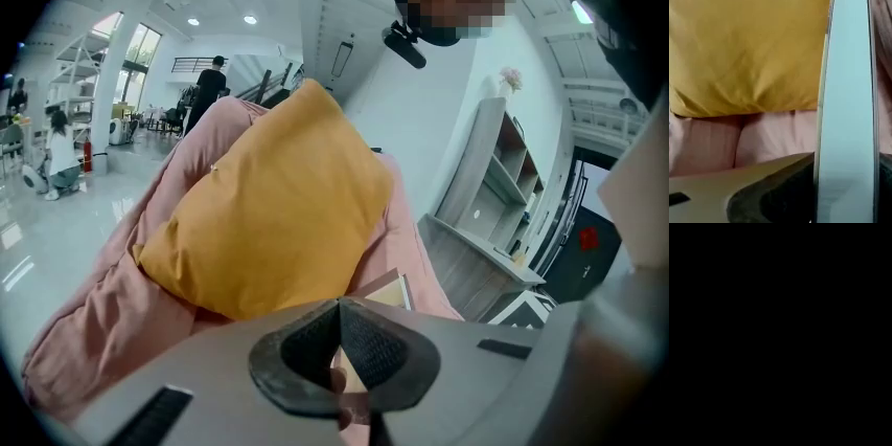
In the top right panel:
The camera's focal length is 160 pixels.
checking depth order, point (720, 151) or point (833, 107) nearer the camera? Format: JSON
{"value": "point (833, 107)"}
What's the camera's distance to the book at (846, 91) (centimetres)? Format: JSON
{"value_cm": 8.5}
Please give distance of point (705, 145) from the book at (846, 91). In centimetres, please. Format: JSON
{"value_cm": 32.4}
Estimate the distance between the camera and point (860, 98). In centimetres, please. Format: JSON
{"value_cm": 8.1}
How far is point (705, 145) from where the picture was taken (centimetres)? Format: JSON
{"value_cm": 33.9}
Estimate how far from the lens point (852, 151) is. In centimetres, please. Format: JSON
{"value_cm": 7.8}
Say the depth of point (788, 140). In centimetres, please. Format: JSON
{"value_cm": 33.4}
